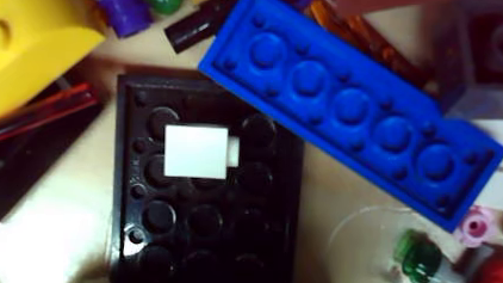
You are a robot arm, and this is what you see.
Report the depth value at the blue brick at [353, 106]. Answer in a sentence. That's 3.3 inches.
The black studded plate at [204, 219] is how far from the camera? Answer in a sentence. I'd estimate 3.7 inches.
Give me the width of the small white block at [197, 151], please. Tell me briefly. Maybe 0.6 inches.
